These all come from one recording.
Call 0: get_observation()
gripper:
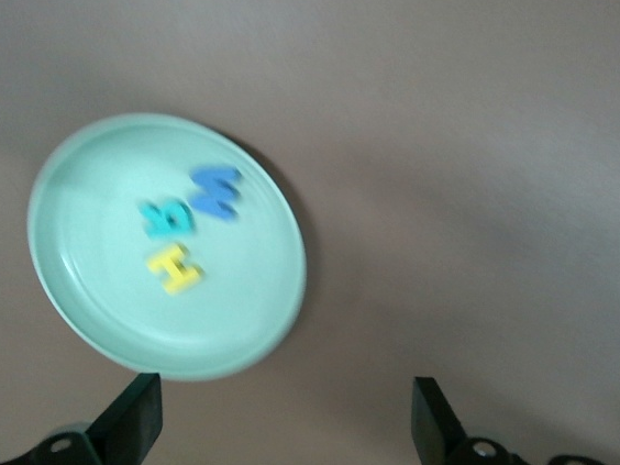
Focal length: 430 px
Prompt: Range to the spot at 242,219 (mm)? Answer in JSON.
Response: {"result_mm": 314}

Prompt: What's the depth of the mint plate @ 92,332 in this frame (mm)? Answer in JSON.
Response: {"result_mm": 335}

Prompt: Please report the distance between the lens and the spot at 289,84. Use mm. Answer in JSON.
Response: {"result_mm": 285}

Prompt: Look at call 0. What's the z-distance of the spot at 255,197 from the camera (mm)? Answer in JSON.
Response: {"result_mm": 305}

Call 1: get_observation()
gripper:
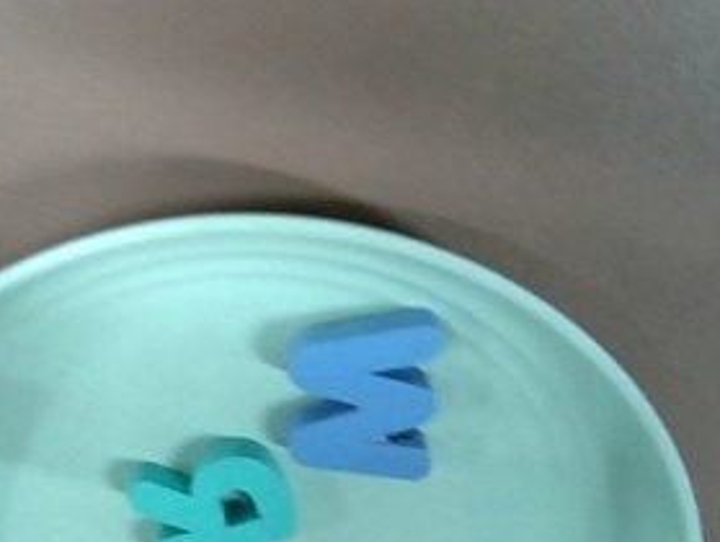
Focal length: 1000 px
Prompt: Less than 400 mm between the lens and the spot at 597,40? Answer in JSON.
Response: {"result": true}

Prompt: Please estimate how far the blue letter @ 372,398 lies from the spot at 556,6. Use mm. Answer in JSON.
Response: {"result_mm": 86}

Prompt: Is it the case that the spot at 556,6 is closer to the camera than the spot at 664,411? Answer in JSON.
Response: {"result": true}

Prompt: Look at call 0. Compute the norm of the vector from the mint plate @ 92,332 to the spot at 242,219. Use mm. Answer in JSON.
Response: {"result_mm": 152}

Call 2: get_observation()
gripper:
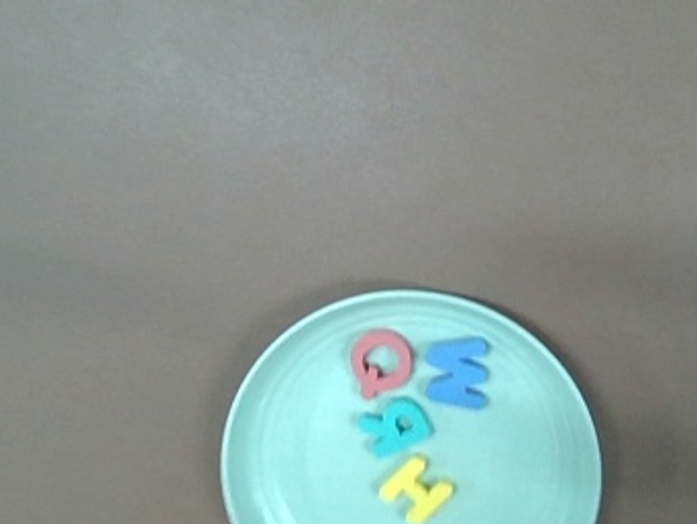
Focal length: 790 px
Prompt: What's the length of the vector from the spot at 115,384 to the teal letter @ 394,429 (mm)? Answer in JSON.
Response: {"result_mm": 160}

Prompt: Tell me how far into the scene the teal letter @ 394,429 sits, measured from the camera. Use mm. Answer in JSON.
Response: {"result_mm": 418}

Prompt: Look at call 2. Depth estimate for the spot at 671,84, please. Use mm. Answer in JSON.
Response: {"result_mm": 385}

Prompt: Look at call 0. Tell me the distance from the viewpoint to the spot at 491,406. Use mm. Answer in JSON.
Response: {"result_mm": 353}

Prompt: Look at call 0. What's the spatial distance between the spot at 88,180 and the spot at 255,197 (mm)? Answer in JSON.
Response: {"result_mm": 122}

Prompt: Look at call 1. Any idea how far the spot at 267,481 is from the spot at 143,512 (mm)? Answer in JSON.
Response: {"result_mm": 30}

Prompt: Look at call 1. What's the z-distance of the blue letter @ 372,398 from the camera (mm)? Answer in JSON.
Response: {"result_mm": 216}

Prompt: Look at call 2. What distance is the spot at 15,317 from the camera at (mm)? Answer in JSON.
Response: {"result_mm": 460}

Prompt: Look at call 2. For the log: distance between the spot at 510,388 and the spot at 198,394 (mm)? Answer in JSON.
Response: {"result_mm": 173}

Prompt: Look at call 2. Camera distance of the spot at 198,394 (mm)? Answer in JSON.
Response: {"result_mm": 447}

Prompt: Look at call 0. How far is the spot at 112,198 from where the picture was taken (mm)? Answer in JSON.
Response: {"result_mm": 317}

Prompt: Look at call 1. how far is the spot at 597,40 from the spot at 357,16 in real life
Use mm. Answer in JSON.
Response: {"result_mm": 46}

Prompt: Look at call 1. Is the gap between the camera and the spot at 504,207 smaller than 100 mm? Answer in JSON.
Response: {"result": false}

